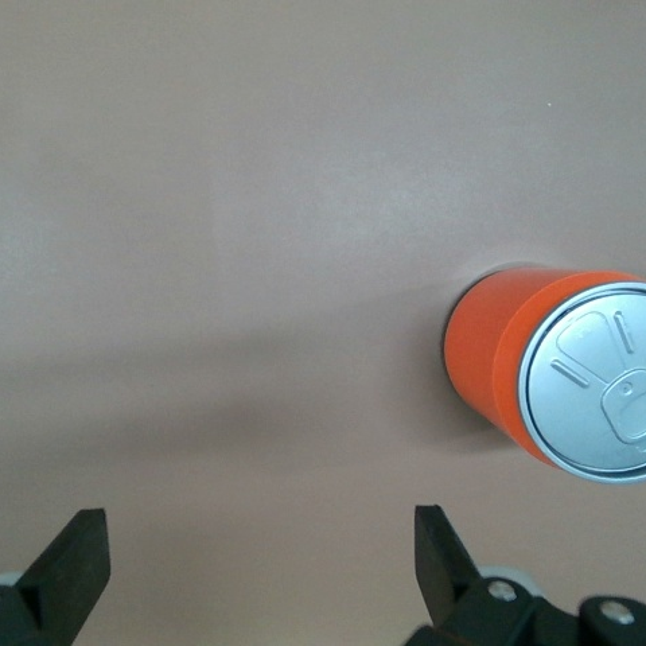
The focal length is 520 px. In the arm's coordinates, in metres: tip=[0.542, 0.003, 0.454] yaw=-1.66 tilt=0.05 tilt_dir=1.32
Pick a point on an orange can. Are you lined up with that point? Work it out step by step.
Orange can: at (594, 366)
Where the gripper would land: (303, 334)
Gap right in the picture ≈ 0.238 m
Gap up in the picture ≈ -0.003 m
Picture right, in the arm's axes = (cos(yaw), sin(yaw)) = (cos(-1.66), sin(-1.66)) = (-0.089, -0.996)
Picture up, in the arm's axes = (-sin(yaw), cos(yaw)) = (0.996, -0.089)
Move = gap right × picture right + gap up × picture up = 0.238 × (-0.089, -0.996) + (-0.003) × (0.996, -0.089) = (-0.024, -0.237) m
Target = tip + move = (0.542, 0.003) + (-0.024, -0.237) = (0.518, -0.234) m
Distance to move = √((-0.024)² + (-0.237)²) = 0.238 m
Lined up (within 0.02 m)? 0.238 ≥ 0.02, so no
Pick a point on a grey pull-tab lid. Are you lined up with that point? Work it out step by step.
Grey pull-tab lid: at (621, 369)
Where the gripper would land: (303, 334)
Gap right in the picture ≈ 0.261 m
Gap up in the picture ≈ -0.006 m
Picture right, in the arm's axes = (cos(yaw), sin(yaw)) = (cos(-1.66), sin(-1.66)) = (-0.089, -0.996)
Picture up, in the arm's axes = (-sin(yaw), cos(yaw)) = (0.996, -0.089)
Move = gap right × picture right + gap up × picture up = 0.261 × (-0.089, -0.996) + (-0.006) × (0.996, -0.089) = (-0.029, -0.259) m
Target = tip + move = (0.542, 0.003) + (-0.029, -0.259) = (0.513, -0.256) m
Distance to move = √((-0.029)² + (-0.259)²) = 0.261 m
Lined up (within 0.02 m)? 0.261 ≥ 0.02, so no
